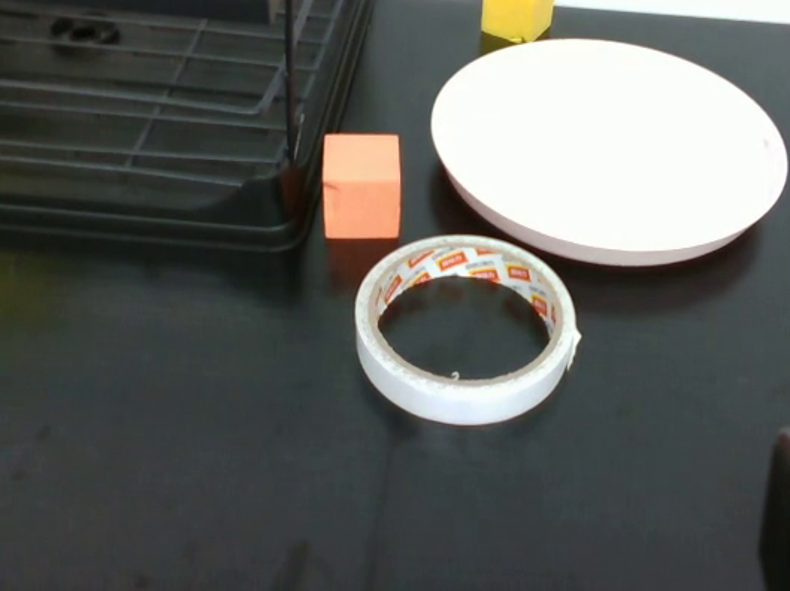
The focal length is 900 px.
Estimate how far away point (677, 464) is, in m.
0.363
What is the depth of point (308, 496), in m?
0.335
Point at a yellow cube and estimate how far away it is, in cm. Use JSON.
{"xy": [518, 0], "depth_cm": 59.2}
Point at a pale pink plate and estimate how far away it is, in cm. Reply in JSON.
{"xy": [608, 147], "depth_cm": 52.2}
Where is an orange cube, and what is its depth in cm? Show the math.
Location: (362, 187)
Endpoints: (361, 133), (361, 239)
Apparent span = 239 - 133 = 106 px
True span ≈ 5.2 cm
Depth = focal length · true span / apparent span = 900 · 5.2 / 106 = 44.2 cm
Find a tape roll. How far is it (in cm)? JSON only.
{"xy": [466, 346], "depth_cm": 39.9}
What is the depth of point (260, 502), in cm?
33.1
